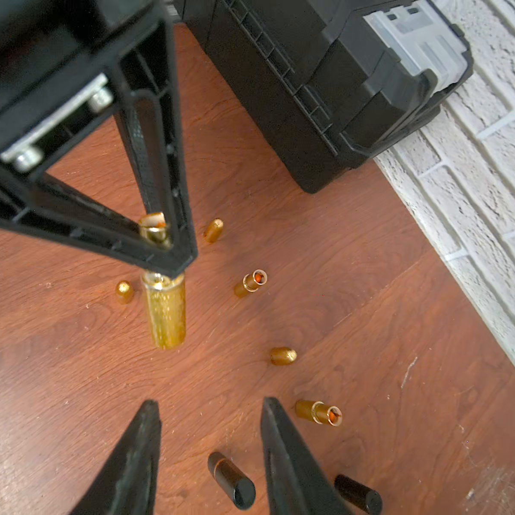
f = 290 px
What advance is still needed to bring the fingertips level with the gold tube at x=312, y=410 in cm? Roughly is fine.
About 14 cm
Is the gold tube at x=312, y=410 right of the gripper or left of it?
Right
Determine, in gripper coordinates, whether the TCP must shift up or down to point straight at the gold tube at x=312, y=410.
Down
